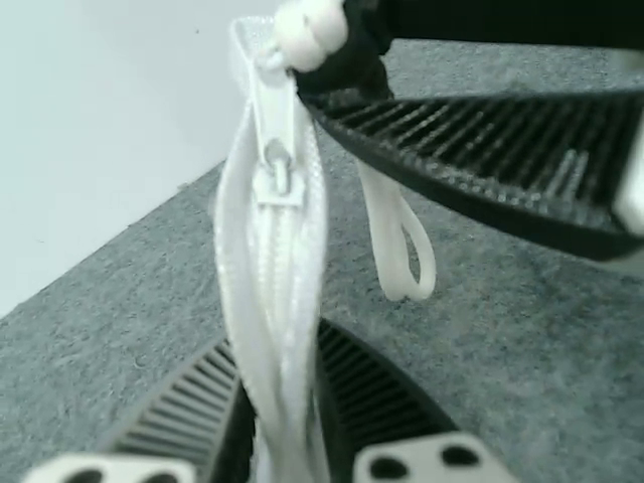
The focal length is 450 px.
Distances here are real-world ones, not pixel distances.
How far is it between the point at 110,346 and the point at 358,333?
18.0 cm

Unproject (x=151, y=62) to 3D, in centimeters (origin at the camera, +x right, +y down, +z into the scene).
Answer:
(-14.7, -15.7, 39.3)

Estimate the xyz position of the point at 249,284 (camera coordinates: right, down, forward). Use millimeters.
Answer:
(-16, 8, 98)

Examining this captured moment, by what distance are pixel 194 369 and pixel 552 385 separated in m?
0.19

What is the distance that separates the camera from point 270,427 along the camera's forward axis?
101 millimetres

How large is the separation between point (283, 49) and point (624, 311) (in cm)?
22.2

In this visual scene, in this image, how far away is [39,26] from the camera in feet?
1.10

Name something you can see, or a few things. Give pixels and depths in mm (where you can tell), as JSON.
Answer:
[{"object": "metal slider", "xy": [274, 178], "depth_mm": 100}, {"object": "zipper band", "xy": [273, 303]}]

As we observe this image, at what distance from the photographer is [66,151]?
38.6 cm

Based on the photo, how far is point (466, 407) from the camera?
226 mm

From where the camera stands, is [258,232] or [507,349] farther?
[507,349]

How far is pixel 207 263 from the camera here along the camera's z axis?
340mm

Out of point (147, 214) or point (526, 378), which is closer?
point (526, 378)

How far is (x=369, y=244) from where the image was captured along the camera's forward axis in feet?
1.00

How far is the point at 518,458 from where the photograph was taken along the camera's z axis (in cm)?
20.7

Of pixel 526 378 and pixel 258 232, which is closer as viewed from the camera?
pixel 258 232

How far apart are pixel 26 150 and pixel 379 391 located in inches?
15.24

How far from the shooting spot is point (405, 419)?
86 mm
